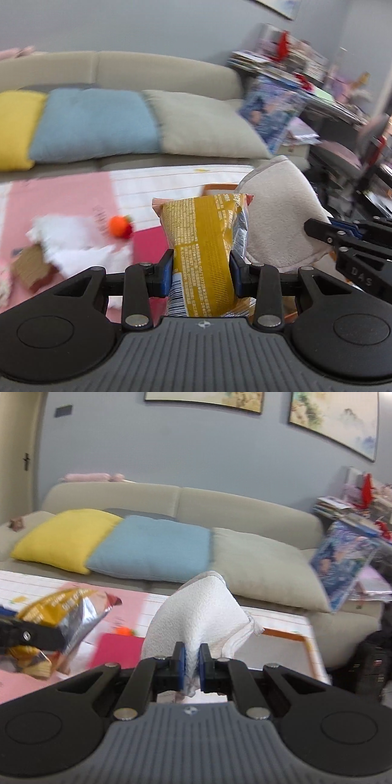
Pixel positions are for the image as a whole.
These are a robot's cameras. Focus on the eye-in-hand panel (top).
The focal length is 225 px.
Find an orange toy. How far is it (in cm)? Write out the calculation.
Location: (120, 227)
Opposite edges: (120, 215), (120, 239)
Size in the image = 239 - 215 = 24 px
Actual size ≈ 4.7 cm
Depth = focal length × actual size / size in the image = 225 × 4.7 / 24 = 44.1 cm
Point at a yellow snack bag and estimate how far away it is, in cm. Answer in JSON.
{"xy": [203, 241], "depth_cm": 13.0}
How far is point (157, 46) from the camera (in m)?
1.17
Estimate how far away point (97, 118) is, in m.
0.59
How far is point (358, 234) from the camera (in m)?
0.17
